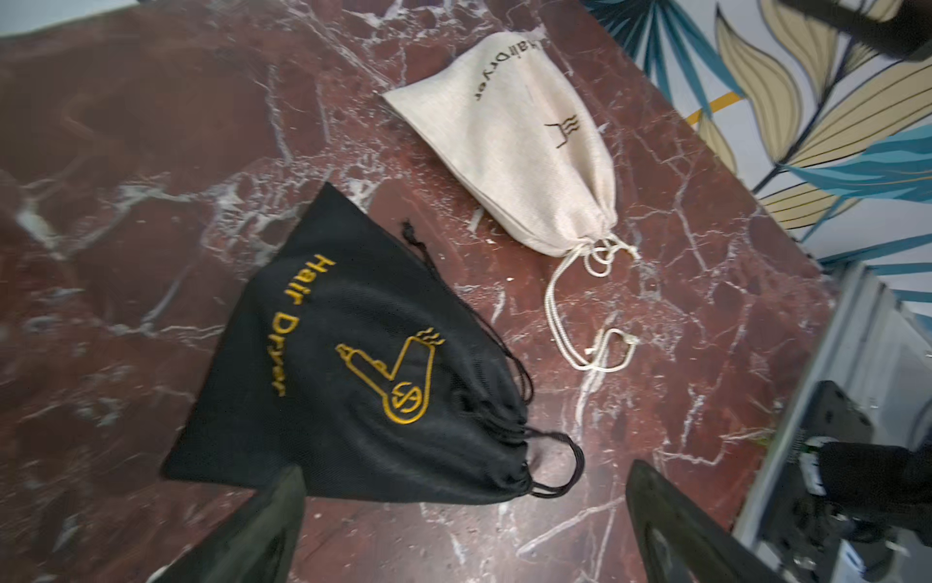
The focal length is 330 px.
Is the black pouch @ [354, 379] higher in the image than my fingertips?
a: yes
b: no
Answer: a
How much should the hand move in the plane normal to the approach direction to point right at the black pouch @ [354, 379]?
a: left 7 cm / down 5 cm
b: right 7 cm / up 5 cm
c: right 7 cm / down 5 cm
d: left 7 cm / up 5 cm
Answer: a
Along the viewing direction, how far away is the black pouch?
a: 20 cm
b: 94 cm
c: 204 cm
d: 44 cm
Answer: a
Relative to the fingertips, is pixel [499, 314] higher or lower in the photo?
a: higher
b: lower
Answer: a
